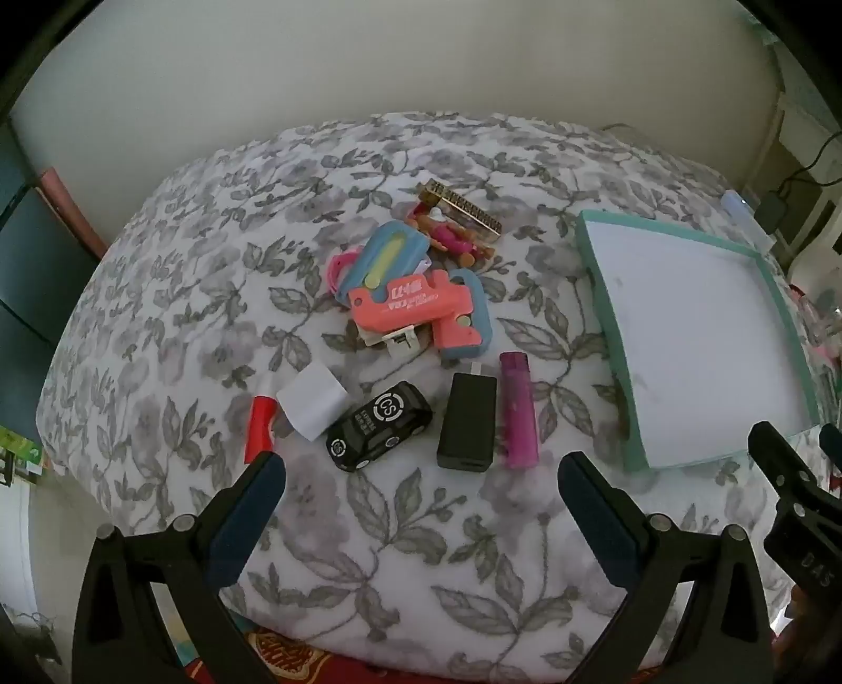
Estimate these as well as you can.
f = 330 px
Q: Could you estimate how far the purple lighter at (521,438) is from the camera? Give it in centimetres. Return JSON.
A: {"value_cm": 19.5}
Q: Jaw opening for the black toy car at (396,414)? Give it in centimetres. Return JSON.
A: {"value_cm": 3.2}
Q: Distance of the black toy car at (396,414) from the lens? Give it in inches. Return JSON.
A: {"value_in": 7.6}
